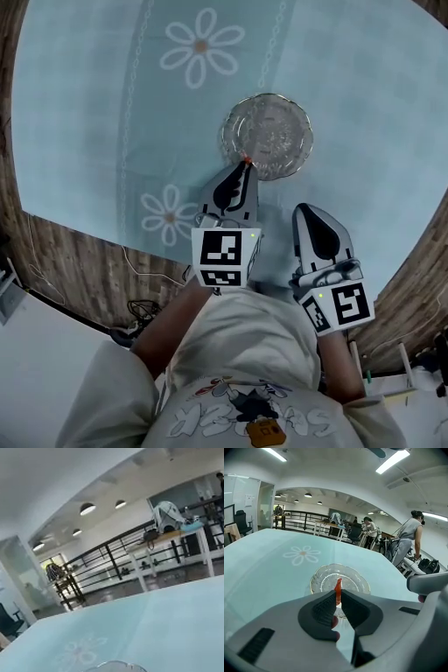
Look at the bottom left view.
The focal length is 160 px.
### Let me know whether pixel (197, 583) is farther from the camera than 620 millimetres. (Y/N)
N

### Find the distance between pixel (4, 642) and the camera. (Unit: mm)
1991 millimetres

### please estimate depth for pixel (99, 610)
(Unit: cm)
58.8 centimetres

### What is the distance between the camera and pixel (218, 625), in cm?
26.6 centimetres

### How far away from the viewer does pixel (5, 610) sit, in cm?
289.5 centimetres

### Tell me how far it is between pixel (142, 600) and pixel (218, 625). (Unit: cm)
26.8 centimetres

